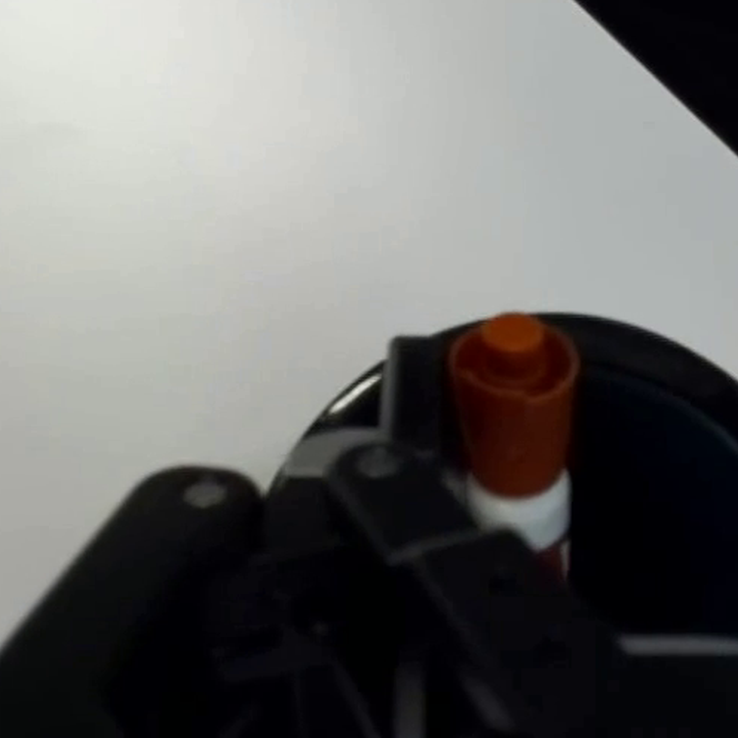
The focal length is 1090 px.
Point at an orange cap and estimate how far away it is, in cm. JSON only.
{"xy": [514, 355], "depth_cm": 16.1}
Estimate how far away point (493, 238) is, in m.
0.271
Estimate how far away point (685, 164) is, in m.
0.286
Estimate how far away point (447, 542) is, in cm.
10.2
